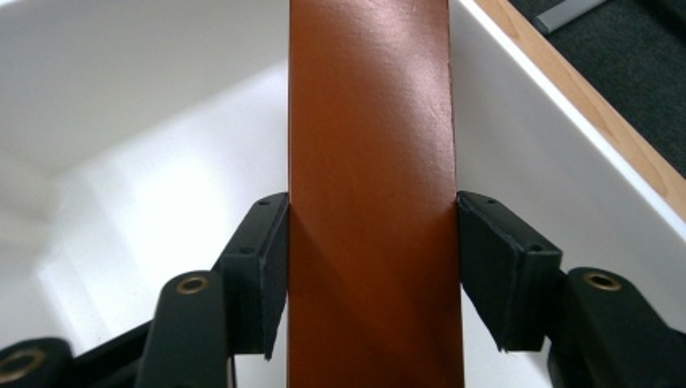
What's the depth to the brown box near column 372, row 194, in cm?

Approx. 9.4 cm

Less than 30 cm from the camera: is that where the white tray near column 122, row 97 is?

Yes

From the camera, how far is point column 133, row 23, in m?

Approx. 0.128 m

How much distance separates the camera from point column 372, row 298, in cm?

Approx. 9.1 cm

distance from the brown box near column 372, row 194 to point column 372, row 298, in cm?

Approx. 2.7 cm

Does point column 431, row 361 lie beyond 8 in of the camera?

No

